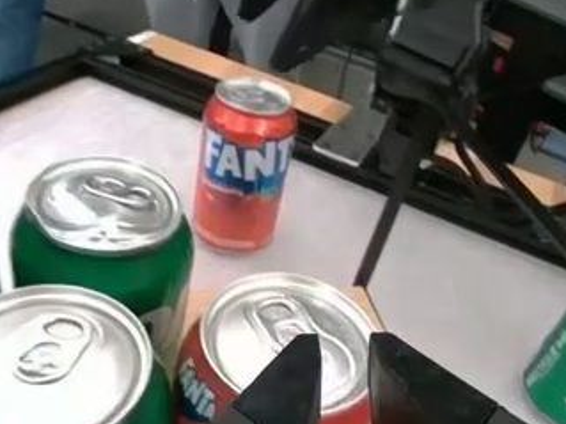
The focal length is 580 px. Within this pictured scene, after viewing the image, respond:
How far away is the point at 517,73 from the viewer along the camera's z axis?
78.5cm

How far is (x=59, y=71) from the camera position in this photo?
61.8cm

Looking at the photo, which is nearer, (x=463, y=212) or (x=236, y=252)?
(x=236, y=252)

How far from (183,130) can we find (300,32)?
28.3cm

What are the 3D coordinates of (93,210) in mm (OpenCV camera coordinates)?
(-63, 0, 190)

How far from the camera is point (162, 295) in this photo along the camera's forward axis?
0.195m

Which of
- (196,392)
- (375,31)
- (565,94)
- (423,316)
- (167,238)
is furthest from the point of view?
(565,94)

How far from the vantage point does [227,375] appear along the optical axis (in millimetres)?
151

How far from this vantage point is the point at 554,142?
81.8 centimetres

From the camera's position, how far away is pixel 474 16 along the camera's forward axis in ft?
1.554

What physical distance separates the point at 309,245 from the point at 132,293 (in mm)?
298

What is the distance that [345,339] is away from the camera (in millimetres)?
165

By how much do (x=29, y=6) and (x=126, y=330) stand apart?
1.876 m

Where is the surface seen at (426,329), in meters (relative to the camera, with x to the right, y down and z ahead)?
(0.107, 0.087, 0.419)

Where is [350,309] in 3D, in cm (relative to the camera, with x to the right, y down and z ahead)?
(2.1, 3.0, 17.3)

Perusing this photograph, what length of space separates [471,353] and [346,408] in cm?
29.1

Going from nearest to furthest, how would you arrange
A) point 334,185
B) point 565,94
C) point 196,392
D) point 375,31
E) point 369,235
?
1. point 196,392
2. point 375,31
3. point 369,235
4. point 334,185
5. point 565,94

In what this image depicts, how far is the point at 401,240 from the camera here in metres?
0.507

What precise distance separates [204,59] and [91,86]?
0.540 ft

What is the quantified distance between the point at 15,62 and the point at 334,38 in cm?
178.0

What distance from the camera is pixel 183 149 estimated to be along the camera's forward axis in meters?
0.562

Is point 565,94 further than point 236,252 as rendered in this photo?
Yes

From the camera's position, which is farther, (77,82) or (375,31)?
(77,82)
